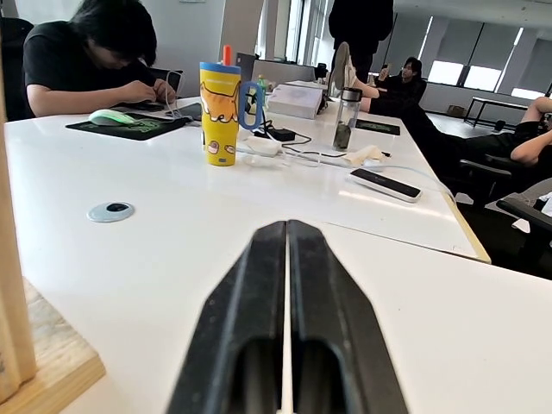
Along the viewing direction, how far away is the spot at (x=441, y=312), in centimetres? 27.0 centimetres
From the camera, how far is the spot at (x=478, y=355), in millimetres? 232 millimetres
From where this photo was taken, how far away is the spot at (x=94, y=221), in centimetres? 33.6 centimetres
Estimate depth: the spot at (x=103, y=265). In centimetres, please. 27.4 centimetres
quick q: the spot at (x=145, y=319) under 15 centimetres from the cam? no
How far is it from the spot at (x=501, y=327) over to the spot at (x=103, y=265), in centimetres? 41.2 centimetres
